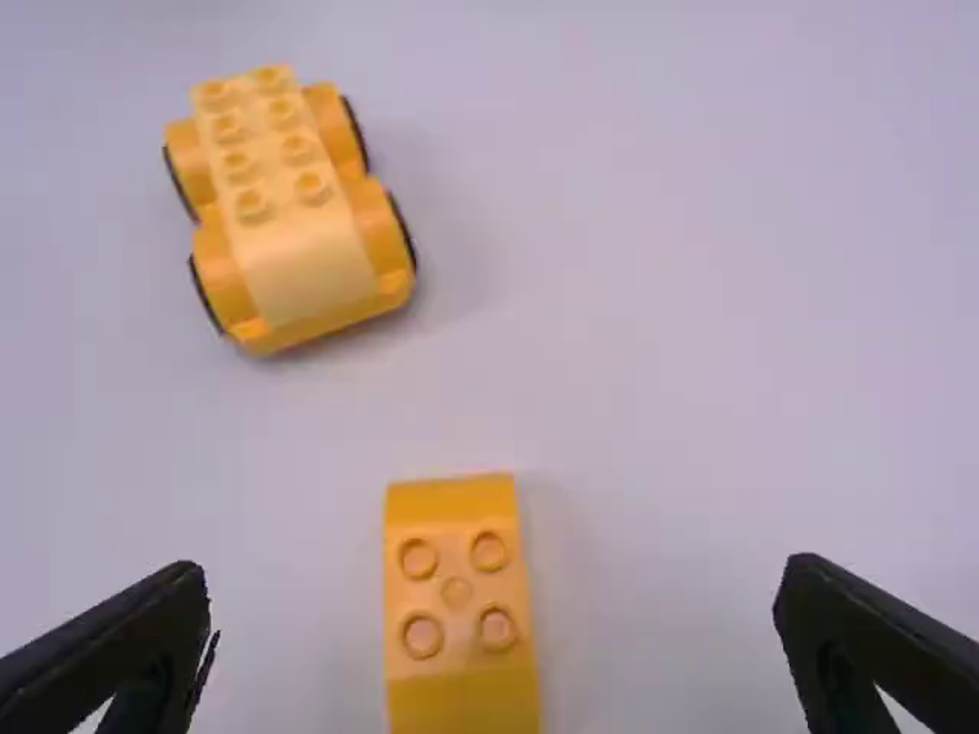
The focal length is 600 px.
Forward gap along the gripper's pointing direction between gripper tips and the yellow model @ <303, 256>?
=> 84 mm
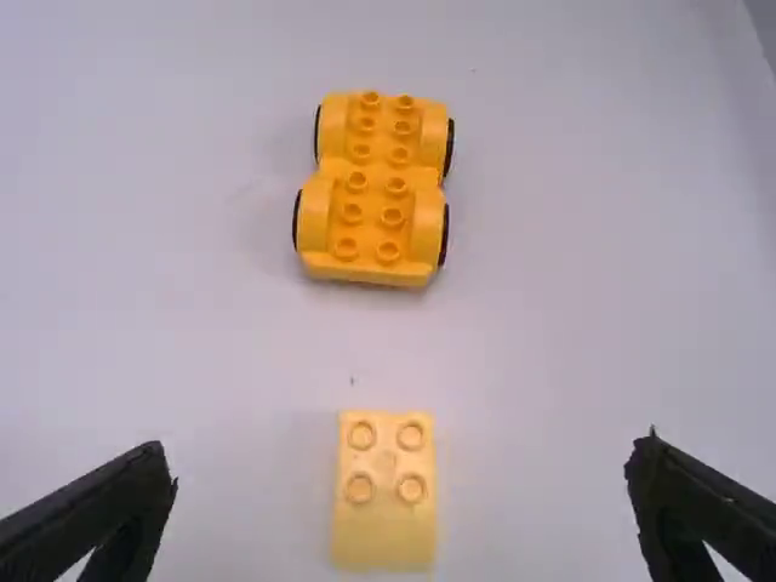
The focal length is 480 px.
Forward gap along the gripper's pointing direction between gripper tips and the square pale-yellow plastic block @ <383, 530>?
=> 24 mm
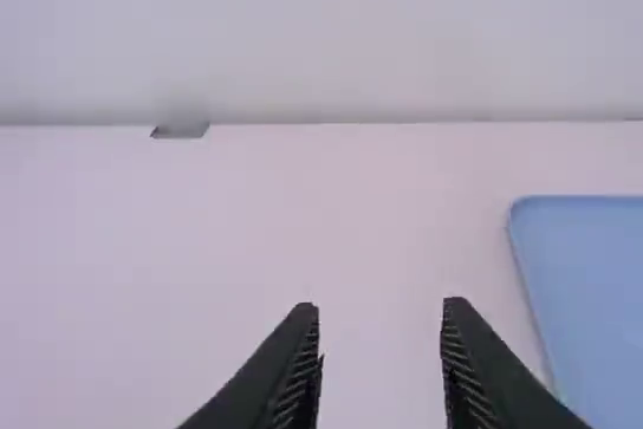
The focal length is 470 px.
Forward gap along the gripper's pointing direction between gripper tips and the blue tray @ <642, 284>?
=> 217 mm
